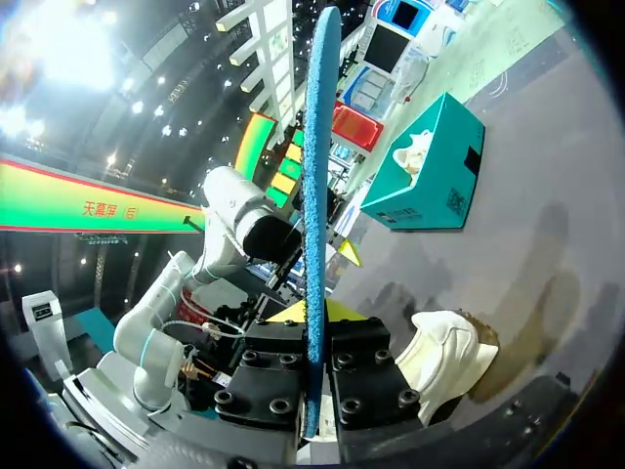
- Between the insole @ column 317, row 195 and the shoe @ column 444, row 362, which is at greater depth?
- The shoe.
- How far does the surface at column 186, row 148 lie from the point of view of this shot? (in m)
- ~5.20 m.
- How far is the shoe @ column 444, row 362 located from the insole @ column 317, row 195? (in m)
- ~0.21 m.
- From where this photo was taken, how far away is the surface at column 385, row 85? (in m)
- ~6.45 m.
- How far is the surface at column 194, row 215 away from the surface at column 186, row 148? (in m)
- ~2.50 m.
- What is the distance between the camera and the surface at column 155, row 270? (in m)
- ~5.57 m.
